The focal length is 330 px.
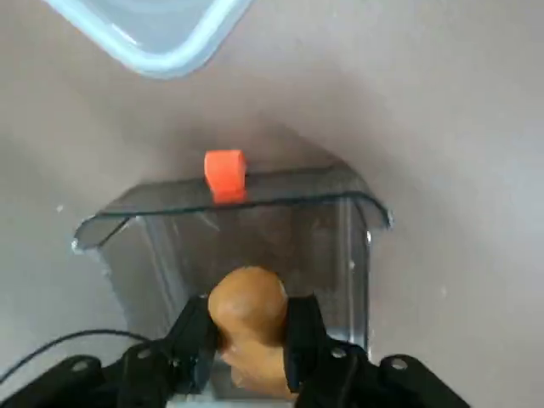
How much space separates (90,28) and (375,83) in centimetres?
12.8

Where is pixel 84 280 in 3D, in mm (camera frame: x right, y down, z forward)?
(-121, 46, 208)

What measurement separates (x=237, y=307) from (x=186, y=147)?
0.087m

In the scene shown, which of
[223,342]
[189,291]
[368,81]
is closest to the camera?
[223,342]

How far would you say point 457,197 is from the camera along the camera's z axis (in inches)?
6.57

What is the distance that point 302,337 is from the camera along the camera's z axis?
108 millimetres

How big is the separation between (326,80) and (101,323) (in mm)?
212

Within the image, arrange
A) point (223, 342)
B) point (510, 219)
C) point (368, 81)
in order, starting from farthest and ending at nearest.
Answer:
point (510, 219)
point (368, 81)
point (223, 342)

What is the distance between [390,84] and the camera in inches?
5.75

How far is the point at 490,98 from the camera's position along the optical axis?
5.73 inches

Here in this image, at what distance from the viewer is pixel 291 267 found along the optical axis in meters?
0.194

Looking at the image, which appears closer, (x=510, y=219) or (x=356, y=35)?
(x=356, y=35)

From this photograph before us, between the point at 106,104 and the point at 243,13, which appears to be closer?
the point at 243,13

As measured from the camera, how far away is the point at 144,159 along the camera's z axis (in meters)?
0.170

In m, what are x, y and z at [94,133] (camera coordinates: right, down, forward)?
(-0.091, -0.038, 0.166)

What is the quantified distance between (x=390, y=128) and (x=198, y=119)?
0.092 m

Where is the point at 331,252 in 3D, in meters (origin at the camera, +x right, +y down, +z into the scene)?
(0.032, 0.025, 0.186)

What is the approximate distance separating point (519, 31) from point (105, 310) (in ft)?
0.885

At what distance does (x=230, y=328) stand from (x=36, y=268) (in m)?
0.161

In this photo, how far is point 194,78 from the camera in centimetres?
15.1

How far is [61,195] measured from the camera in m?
0.183

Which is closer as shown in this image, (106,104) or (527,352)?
(106,104)

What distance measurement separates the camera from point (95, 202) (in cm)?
18.4
